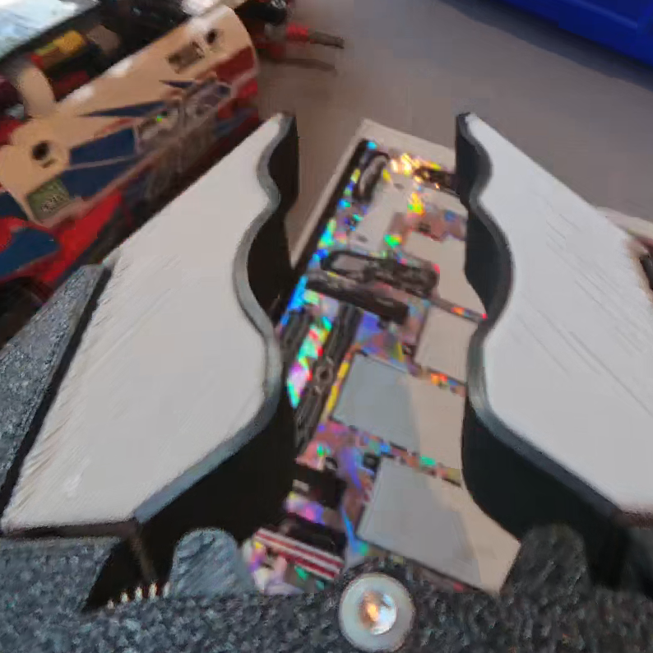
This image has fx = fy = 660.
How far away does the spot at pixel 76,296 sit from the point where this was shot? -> Around 3.6 in.
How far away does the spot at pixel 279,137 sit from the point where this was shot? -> Around 4.7 in.
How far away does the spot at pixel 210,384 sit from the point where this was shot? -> Around 3.1 in.
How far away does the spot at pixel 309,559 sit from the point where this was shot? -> Around 7.1 in.
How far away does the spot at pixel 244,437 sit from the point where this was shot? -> Around 2.9 in.
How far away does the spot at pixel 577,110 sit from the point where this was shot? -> Around 10.3 in.
